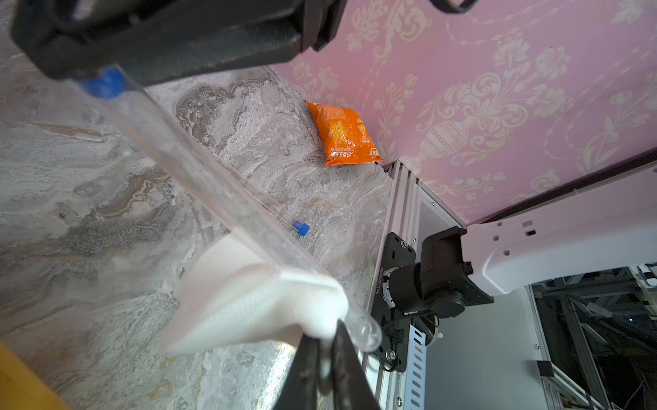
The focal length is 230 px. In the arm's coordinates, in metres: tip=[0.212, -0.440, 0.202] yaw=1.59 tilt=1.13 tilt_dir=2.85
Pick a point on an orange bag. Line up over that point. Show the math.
Orange bag: at (350, 147)
Where the gripper would land: (221, 346)
Offset right in the image ~ 0.146 m
Offset up in the image ~ 0.295 m
Image right, in the arm's axes = (cos(yaw), sin(yaw)) = (cos(1.59), sin(1.59)) = (-0.019, 1.000)
Image up, in the arm's axes = (-sin(yaw), cos(yaw)) = (-1.000, -0.019)
Move = offset right * image right + offset up * image up = 0.146 * (-0.019, 1.000) + 0.295 * (-1.000, -0.019) = (-0.298, 0.140) m
Target = tip + move = (0.212, -0.440) + (-0.298, 0.140) = (-0.086, -0.300) m
Distance to move = sqrt((-0.298)**2 + 0.140**2) = 0.329 m
Lined up before moving (within 0.02 m)? 0.329 >= 0.02, so no
